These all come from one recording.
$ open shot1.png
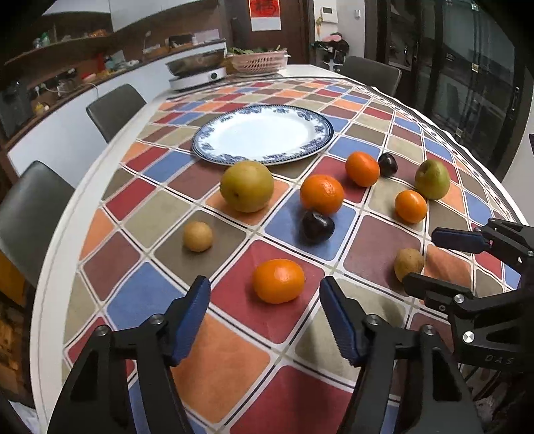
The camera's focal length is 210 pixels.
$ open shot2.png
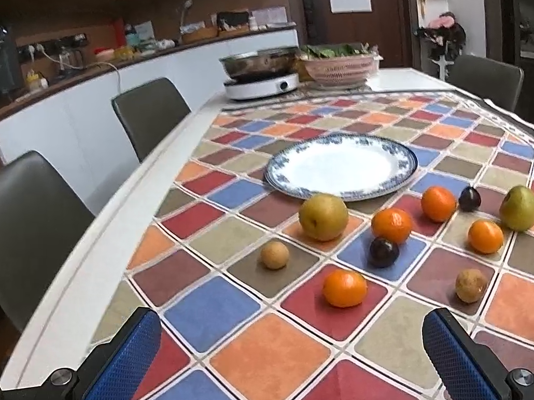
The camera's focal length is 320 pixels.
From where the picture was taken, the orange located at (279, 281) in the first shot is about 12.7 cm away.
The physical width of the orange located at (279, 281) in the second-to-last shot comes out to 3.6 cm.
